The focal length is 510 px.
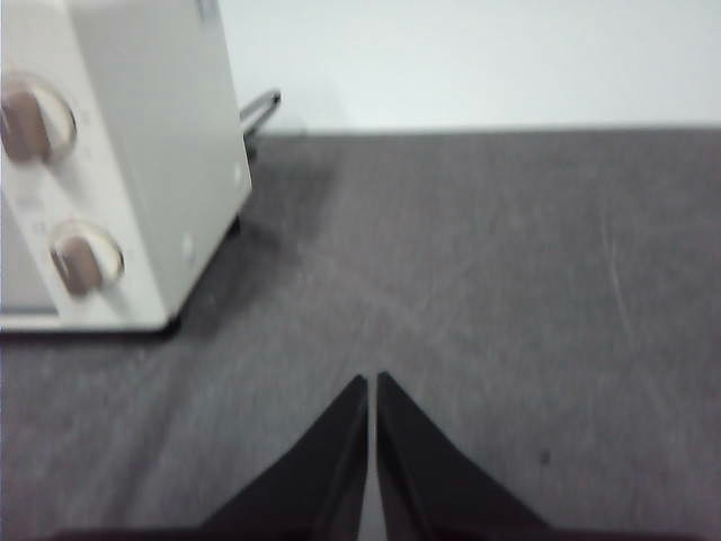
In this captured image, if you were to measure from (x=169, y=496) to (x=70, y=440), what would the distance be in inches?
2.81

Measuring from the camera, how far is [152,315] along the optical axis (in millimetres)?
292

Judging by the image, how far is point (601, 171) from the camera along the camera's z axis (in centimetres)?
53.9

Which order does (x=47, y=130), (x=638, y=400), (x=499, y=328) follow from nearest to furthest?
1. (x=47, y=130)
2. (x=638, y=400)
3. (x=499, y=328)

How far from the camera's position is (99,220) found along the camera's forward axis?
25.8 centimetres

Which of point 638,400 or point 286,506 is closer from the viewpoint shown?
point 286,506

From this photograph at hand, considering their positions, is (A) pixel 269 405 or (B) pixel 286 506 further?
(A) pixel 269 405

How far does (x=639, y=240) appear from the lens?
16.36 inches

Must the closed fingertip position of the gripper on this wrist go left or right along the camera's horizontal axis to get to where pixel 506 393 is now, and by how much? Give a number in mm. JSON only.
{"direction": "right", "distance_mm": 74}

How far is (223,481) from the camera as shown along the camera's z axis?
0.241 meters

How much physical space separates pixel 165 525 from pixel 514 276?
0.272 metres

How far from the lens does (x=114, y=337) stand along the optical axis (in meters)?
0.332

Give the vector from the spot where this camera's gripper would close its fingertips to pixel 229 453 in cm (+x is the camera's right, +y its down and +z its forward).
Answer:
(-7.1, 6.3, 13.1)

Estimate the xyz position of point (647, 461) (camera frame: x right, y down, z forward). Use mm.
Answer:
(132, 91, 242)

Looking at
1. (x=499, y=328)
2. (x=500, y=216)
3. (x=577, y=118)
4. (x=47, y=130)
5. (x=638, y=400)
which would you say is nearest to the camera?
(x=47, y=130)

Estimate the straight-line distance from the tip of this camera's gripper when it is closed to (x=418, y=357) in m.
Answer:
0.189

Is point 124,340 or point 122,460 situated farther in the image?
point 124,340

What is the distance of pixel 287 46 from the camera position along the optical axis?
2.092 ft

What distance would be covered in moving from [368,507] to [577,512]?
91mm

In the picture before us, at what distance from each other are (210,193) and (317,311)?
0.372 ft

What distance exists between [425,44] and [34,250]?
50.7cm

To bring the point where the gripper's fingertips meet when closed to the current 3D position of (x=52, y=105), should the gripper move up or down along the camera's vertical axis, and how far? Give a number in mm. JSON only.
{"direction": "up", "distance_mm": 102}

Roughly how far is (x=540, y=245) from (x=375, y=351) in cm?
18.2

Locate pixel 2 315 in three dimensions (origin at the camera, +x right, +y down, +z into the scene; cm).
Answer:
(-21.7, 2.7, 30.1)

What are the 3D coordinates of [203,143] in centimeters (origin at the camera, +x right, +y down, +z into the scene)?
(-11.3, -8.5, 34.7)

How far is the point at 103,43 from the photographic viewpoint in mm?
233

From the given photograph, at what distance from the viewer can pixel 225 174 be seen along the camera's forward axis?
1.288 feet
